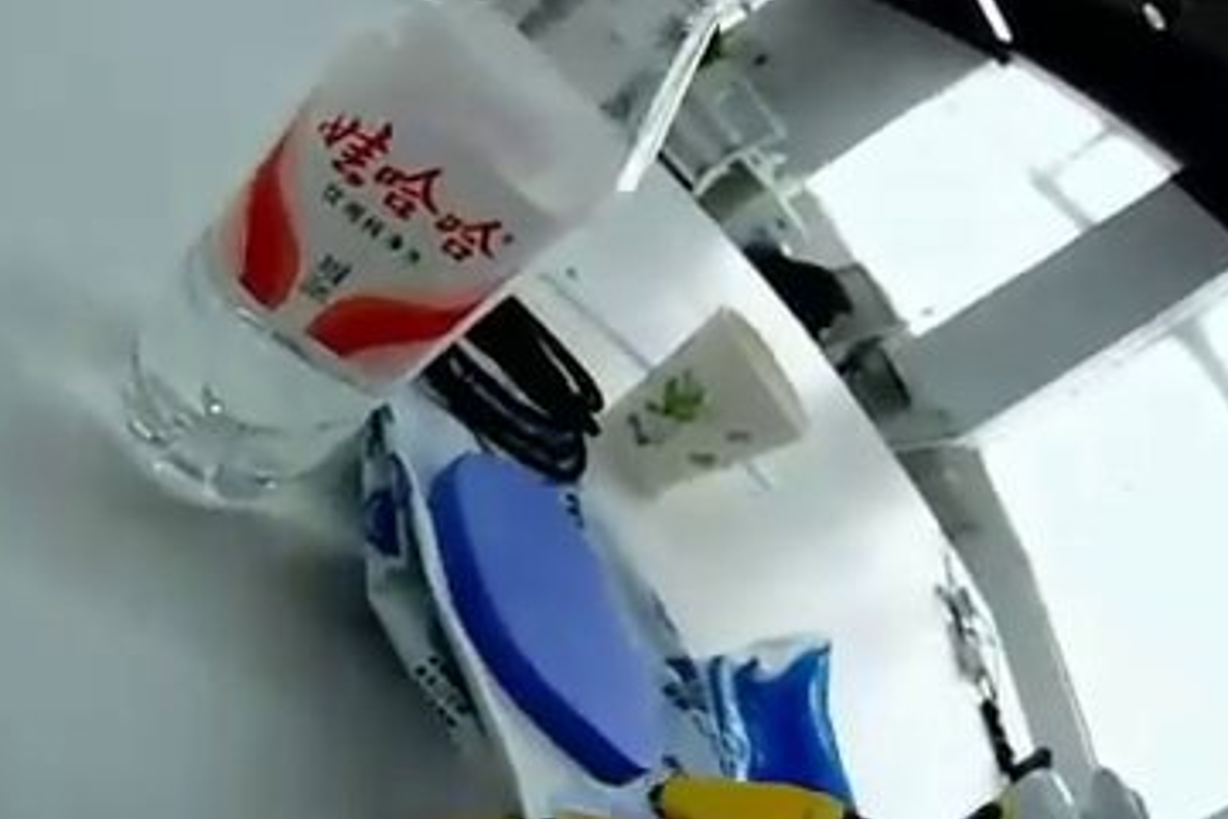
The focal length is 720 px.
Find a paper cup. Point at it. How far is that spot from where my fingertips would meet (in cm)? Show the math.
Where the fingertips would meet: at (505, 792), depth ~ 12.4 cm
Paper cup: at (714, 404), depth ~ 31.1 cm
Ahead = object depth - fingertip depth = 31.1 - 12.4 = 18.7 cm
Right of the fingertips ~ 8.9 cm
Down from the fingertips ~ -9.9 cm
Straight-line distance = sqrt(ahead**2 + right**2 + down**2) = sqrt(18.7**2 + 8.9**2 + (-9.9)**2) = 23.0 cm
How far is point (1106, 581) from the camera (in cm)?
186.8
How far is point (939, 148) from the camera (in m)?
3.215
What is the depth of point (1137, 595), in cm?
175.6
